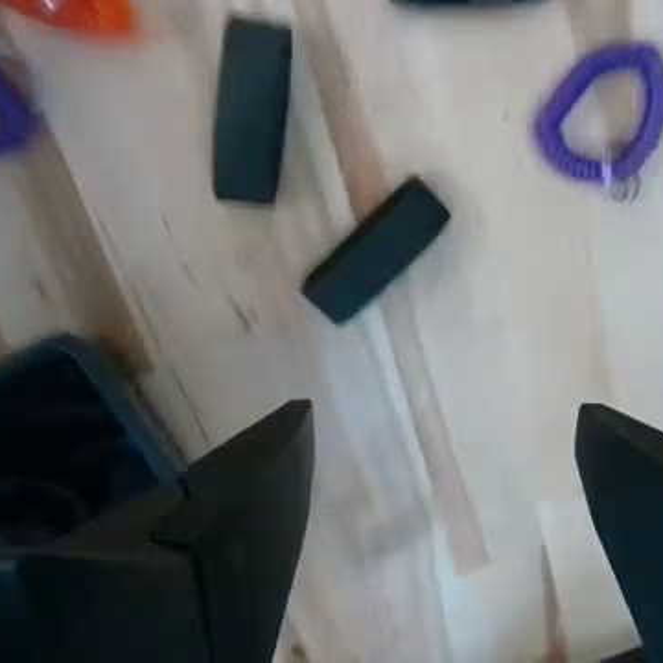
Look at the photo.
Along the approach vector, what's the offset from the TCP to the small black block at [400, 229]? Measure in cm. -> The forward distance from the fingertips along the approach axis to the small black block at [400, 229] is 11.5cm.
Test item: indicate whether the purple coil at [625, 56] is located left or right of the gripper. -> In the photo, the purple coil at [625, 56] is found to the right of the gripper.
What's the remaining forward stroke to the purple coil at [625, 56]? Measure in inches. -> Counting only the direction the gripper points, the purple coil at [625, 56] is ahead of the jaw tips by 5.5in.
